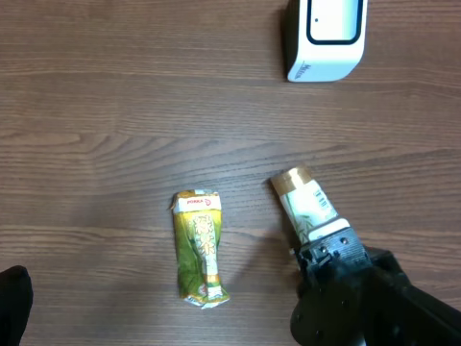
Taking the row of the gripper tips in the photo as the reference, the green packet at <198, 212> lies above it.
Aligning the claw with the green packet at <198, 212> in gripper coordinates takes 1.0 cm to the right and 13.2 cm down.
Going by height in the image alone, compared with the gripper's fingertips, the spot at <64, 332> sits lower.
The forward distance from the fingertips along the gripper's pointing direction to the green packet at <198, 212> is 24.2 cm.
